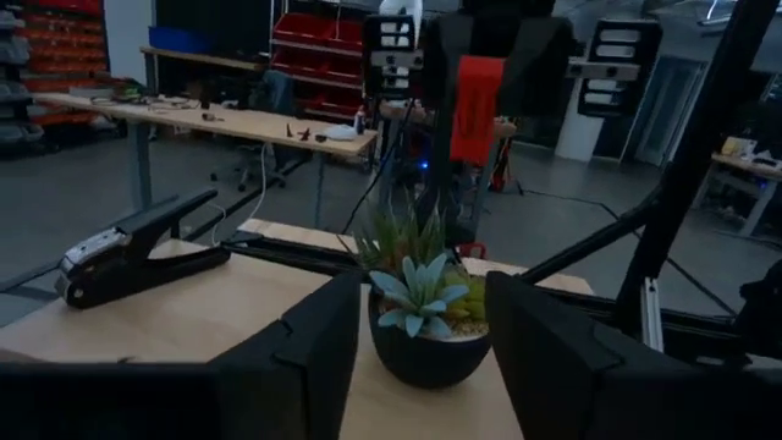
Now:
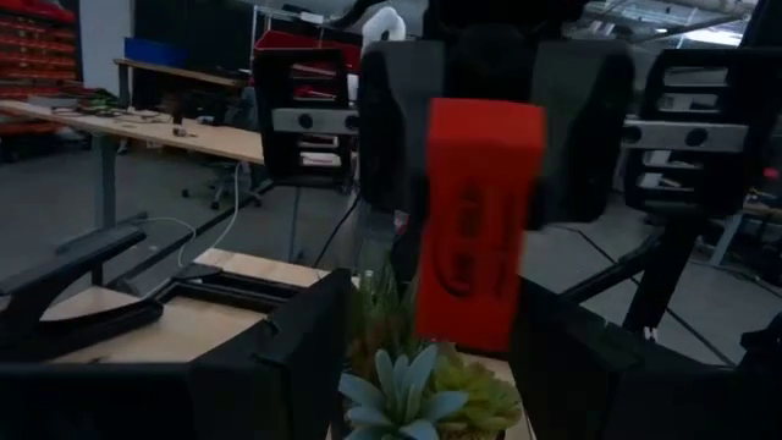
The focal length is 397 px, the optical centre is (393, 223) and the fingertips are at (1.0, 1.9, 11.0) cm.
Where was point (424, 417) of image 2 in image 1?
[439, 299]
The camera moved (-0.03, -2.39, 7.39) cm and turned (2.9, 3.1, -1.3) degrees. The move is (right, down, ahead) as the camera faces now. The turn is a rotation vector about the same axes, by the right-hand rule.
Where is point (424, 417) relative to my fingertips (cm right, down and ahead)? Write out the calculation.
Same point in image 1: (439, 299)
Lens distortion: small
Corrected for the turn = (439, 299) rotated by (-2.9, -3.1, 1.3) degrees = (416, 320)
Disparity in y = 320 − 417 = -97 px
Pixels from centre = 320 − 223 = 97 px
Depth = (focal length × move down − pixels from centre × move ahead) ÷ disparity = (397 × (-2.39) − 97 × 7.39) ÷ (-97) = (-948.83 − 716.83) ÷ (-97) = -1665.66 ÷ (-97) = 17.2 cm
Right of the camera = (x − centre x) × depth ÷ focal length = (424 − 393) × 17.2 ÷ 397 = 1.3 cm
Down from the camera = (y − centre y) × depth ÷ focal length = (417 − 223) × 17.2 ÷ 397 = 8.4 cm
Offset = (right, down, depth) − fingertips = (1.3, 8.4, 17.2) − (1.0, 1.9, 11.0) = (0.3, 6.5, 6.2) cm
Between the fingers? no
